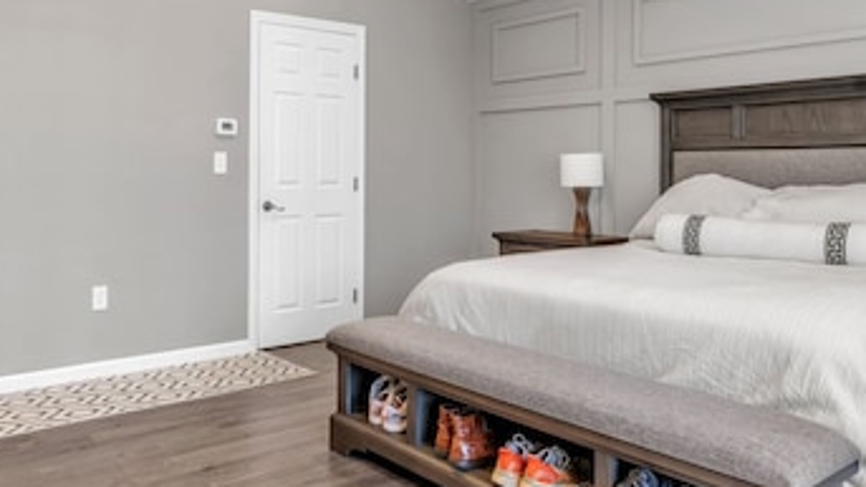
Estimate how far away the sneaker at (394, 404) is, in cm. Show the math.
Opposite edges: (397, 381), (392, 433)
Physical size across the line of sight ~ 18.4 cm
Apparent size = sqrt((397 - 392)**2 + (433 - 381)**2) = 52 px
Focal length ~ 740 px
Depth = focal length * physical size / apparent size = 740 * 18.4 / 52 = 261.8 cm
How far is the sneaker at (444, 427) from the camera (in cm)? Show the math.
Opposite edges: (448, 404), (441, 456)
Physical size across the line of sight ~ 17.1 cm
Apparent size = sqrt((448 - 441)**2 + (456 - 404)**2) = 52 px
Depth = focal length * physical size / apparent size = 740 * 17.1 / 52 = 243.3 cm
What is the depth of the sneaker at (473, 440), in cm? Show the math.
Opposite edges: (468, 411), (468, 470)
Physical size across the line of sight ~ 18.3 cm
Apparent size = 470 - 411 = 59 px
Depth = focal length * physical size / apparent size = 740 * 18.3 / 59 = 229.5 cm
